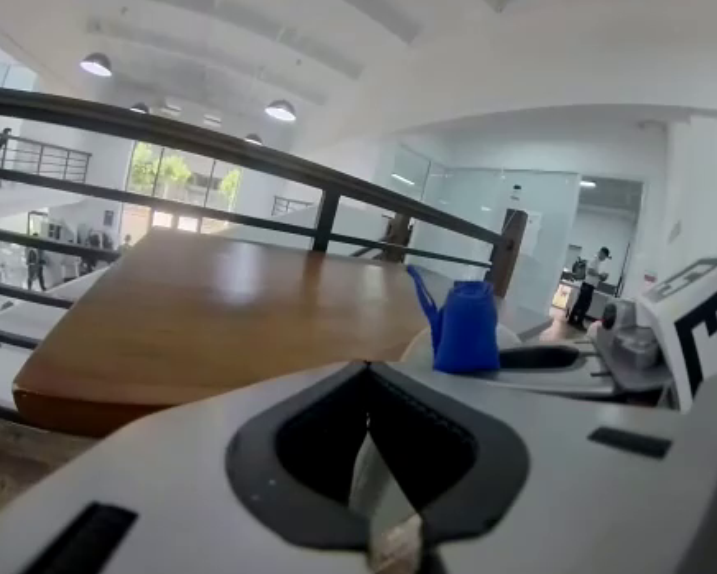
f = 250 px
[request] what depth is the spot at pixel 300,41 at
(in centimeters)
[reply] 287.0cm
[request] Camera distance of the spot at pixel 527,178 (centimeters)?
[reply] 325.1cm
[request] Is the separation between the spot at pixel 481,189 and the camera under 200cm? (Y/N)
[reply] N
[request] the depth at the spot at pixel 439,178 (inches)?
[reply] 178.9in
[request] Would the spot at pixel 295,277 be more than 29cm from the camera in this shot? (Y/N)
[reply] Y
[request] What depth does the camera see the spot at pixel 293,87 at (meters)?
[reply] 4.083m
